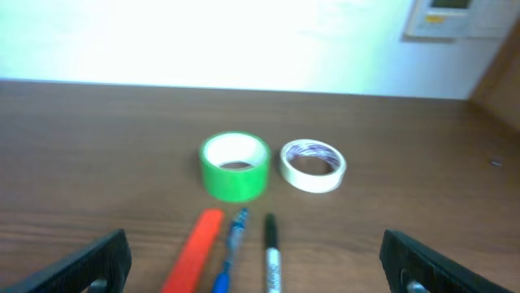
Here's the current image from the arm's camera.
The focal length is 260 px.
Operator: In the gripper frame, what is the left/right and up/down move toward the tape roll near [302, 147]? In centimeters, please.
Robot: Right: 7.0 cm and down: 10.7 cm.
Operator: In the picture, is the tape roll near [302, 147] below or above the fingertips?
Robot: Above.
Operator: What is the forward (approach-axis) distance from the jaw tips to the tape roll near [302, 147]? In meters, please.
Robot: 0.312 m.
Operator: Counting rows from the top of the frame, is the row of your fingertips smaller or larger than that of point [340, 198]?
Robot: Larger.
